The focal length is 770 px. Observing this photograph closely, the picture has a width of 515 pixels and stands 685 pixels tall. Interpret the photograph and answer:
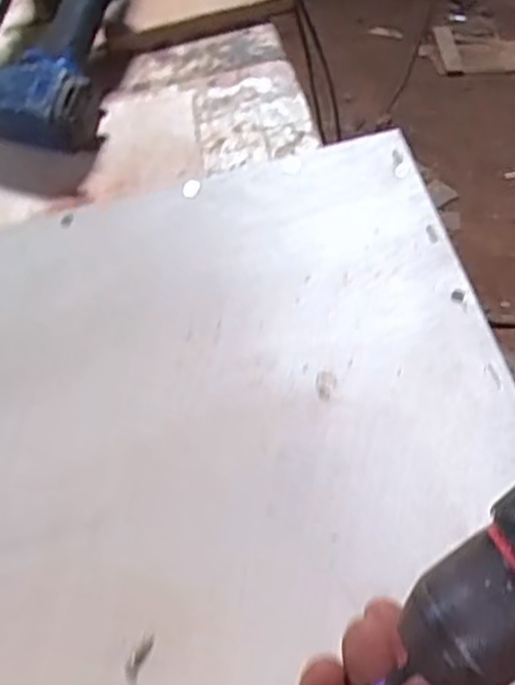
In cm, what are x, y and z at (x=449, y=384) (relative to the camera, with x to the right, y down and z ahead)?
(9.8, 2.1, 38.2)

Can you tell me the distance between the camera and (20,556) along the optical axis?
362 millimetres

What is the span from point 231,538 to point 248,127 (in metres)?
0.427

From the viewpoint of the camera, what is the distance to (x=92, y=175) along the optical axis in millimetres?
663

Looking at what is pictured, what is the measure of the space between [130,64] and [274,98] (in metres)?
0.149

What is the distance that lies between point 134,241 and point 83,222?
0.123 ft

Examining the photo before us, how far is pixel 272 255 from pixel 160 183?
25.1 cm

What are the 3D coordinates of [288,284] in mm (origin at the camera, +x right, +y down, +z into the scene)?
(17, -32, 422)

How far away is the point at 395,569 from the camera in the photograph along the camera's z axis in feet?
1.108

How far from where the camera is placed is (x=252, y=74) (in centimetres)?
70.7

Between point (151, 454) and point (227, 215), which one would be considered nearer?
point (151, 454)

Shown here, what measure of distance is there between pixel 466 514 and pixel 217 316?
166mm

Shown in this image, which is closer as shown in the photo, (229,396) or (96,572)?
(96,572)

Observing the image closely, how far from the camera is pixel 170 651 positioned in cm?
33.5

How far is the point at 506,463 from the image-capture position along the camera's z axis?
36.0 centimetres

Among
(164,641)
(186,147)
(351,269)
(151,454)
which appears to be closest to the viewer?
(164,641)

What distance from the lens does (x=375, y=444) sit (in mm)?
374

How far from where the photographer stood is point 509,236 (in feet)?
4.965

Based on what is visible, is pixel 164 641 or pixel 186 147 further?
pixel 186 147

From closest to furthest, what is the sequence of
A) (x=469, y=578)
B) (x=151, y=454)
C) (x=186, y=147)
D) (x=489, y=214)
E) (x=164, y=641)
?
(x=469, y=578)
(x=164, y=641)
(x=151, y=454)
(x=186, y=147)
(x=489, y=214)

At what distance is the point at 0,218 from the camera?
2.158 feet

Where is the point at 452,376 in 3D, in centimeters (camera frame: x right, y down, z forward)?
(10.0, 1.7, 38.4)
